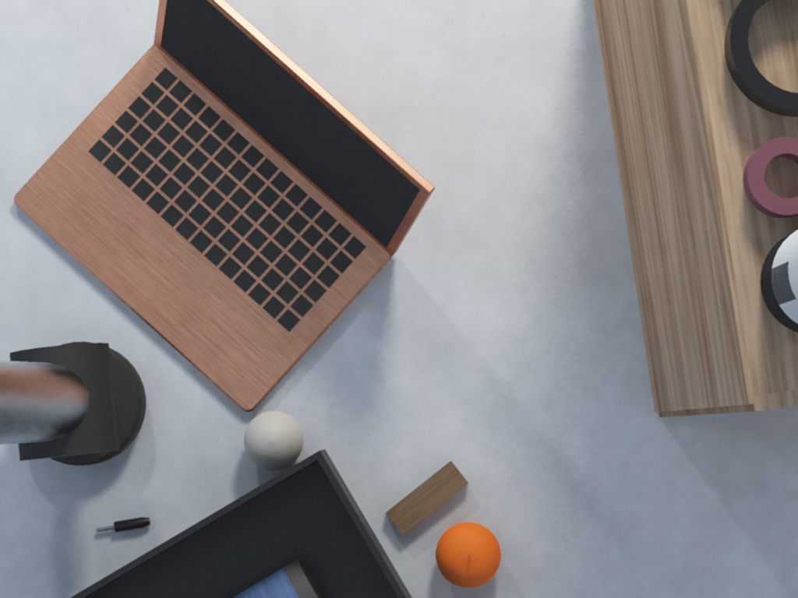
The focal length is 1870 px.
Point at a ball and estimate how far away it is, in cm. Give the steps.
Pixel: (273, 440)
Edges: (244, 440), (302, 440)
Size in pixels = 302 - 244 = 58 px
Actual size: about 5.5 cm
Distance from the camera = focal length * actual size / size in pixels = 1870 * 5.5 / 58 = 177.3 cm
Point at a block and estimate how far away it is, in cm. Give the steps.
Pixel: (427, 497)
Edges: (394, 523), (459, 472)
Size in pixels = sqrt((459 - 394)^2 + (523 - 472)^2) = 83 px
Actual size: about 7.9 cm
Distance from the camera = focal length * actual size / size in pixels = 1870 * 7.9 / 83 = 178.0 cm
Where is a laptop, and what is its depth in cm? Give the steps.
Pixel: (227, 198)
Edges: (108, 93), (347, 306)
Size in pixels = sqrt((347 - 108)^2 + (306 - 93)^2) = 320 px
Actual size: about 31.1 cm
Distance from the camera = focal length * actual size / size in pixels = 1870 * 31.1 / 320 = 181.7 cm
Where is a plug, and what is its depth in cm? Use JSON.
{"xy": [127, 525], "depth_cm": 178.9}
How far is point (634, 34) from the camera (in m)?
1.601
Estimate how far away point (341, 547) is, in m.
1.795
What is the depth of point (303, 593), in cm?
173.5
